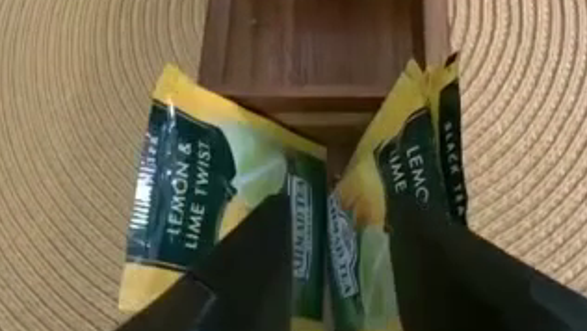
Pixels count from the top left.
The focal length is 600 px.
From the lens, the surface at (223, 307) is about 6.6 centimetres away.
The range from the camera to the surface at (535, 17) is 24.0 centimetres.
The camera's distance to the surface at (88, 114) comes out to 24.4 centimetres.
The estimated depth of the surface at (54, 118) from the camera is 24.4 centimetres.
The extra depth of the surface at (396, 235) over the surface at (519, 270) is 2.7 centimetres.
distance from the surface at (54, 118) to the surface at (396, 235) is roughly 18.4 centimetres
